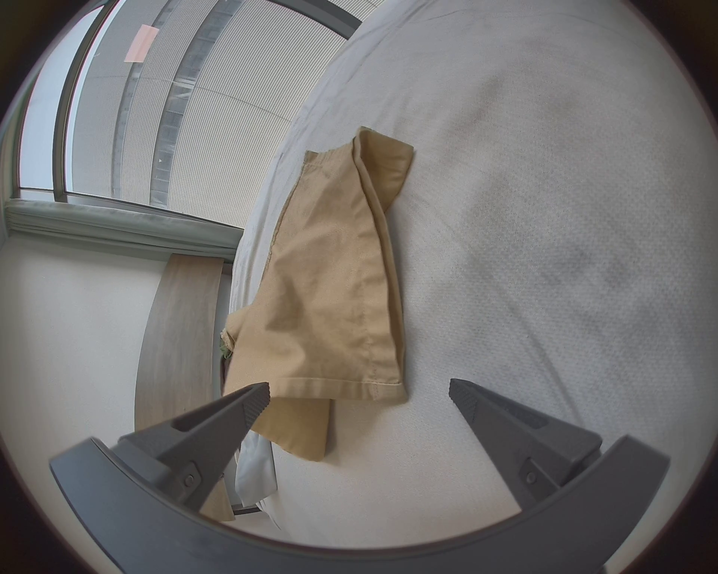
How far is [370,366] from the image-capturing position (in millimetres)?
121

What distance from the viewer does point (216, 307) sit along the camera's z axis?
103.3 cm

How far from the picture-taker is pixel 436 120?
0.107 meters

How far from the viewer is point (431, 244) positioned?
0.109 meters

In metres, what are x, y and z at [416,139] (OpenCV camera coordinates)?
(0.044, -0.113, 0.122)

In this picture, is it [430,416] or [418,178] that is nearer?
[430,416]

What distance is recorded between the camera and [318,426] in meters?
0.158

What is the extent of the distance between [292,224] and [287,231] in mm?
22

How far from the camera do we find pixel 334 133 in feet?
0.823

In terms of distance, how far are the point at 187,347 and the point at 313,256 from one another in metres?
1.091

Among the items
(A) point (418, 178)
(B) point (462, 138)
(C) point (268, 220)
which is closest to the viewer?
(B) point (462, 138)

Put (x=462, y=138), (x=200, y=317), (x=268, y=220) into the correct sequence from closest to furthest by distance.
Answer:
1. (x=462, y=138)
2. (x=268, y=220)
3. (x=200, y=317)

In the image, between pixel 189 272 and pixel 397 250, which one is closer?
pixel 397 250

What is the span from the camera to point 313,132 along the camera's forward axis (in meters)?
0.346

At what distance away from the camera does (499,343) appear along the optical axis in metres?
0.074

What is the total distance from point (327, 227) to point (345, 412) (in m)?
0.158

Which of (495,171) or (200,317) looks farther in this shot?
(200,317)

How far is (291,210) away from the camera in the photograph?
1.051ft

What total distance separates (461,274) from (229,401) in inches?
4.79

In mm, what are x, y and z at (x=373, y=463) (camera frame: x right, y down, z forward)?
(12, 134, 116)

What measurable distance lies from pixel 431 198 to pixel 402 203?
0.95 inches

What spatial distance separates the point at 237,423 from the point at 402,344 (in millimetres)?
96

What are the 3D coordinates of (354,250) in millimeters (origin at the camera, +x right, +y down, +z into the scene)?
(-2, -26, 134)
